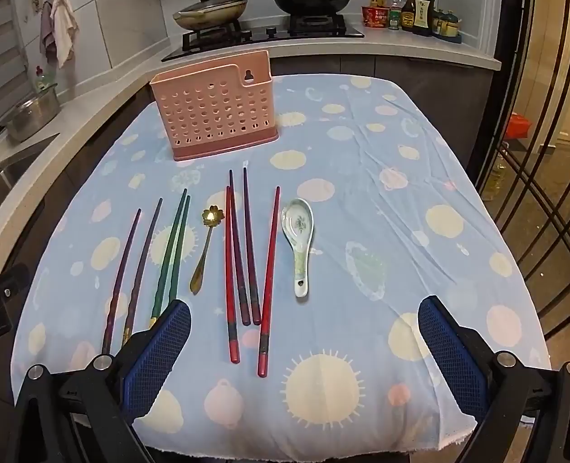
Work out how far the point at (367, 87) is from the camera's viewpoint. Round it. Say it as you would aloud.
Fifty-eight centimetres

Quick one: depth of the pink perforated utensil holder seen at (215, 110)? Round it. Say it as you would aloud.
Forty centimetres

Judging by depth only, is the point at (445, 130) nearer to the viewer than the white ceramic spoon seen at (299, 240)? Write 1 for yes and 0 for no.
0

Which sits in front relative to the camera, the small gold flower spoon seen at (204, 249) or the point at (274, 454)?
The point at (274, 454)

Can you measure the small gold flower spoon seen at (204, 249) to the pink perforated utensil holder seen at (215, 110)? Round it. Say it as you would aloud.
Twenty-two centimetres

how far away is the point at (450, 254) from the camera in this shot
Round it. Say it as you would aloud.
Twenty-eight centimetres

